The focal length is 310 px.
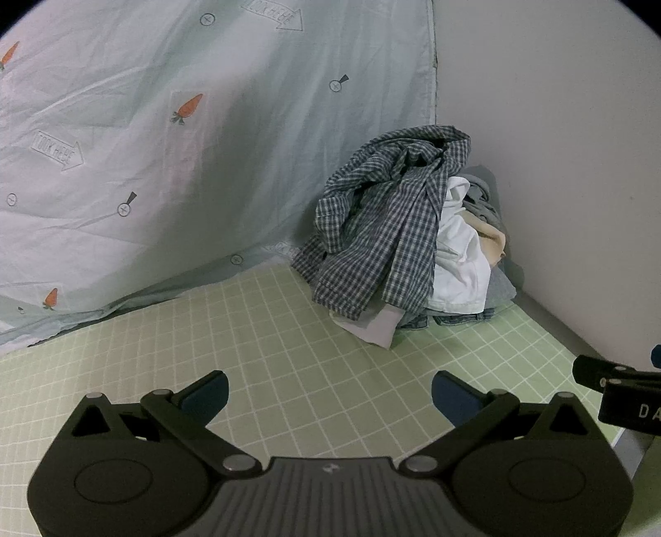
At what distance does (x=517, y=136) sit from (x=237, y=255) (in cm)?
65.4

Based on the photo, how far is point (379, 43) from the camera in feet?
1.709

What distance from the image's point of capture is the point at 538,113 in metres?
0.412

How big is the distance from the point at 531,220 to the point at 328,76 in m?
0.518

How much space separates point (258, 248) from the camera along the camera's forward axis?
2.197 feet

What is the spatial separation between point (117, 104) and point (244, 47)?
0.901 feet

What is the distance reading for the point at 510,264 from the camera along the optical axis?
61.6 centimetres

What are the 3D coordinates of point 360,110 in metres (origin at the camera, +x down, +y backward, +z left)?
(-0.391, -0.593, -0.076)

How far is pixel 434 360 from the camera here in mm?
419

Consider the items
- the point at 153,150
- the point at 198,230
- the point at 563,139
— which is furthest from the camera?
the point at 198,230

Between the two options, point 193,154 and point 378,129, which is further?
point 378,129

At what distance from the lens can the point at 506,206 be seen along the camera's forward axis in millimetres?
578

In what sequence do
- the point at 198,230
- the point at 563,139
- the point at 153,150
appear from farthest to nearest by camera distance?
the point at 198,230 > the point at 153,150 > the point at 563,139

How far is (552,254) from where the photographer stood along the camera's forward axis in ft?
1.647

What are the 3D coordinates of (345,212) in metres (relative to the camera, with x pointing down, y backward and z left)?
(-0.139, -0.546, -0.036)

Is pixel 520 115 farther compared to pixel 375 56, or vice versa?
pixel 375 56

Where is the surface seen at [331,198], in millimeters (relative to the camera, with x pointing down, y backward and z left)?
(-163, -541, -9)

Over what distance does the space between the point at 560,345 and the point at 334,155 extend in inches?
23.10

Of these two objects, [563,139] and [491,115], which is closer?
[563,139]

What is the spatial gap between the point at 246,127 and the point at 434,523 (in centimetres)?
62.8

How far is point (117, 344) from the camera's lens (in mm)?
467

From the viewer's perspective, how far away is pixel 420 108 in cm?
64.7

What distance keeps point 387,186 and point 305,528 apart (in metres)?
0.561
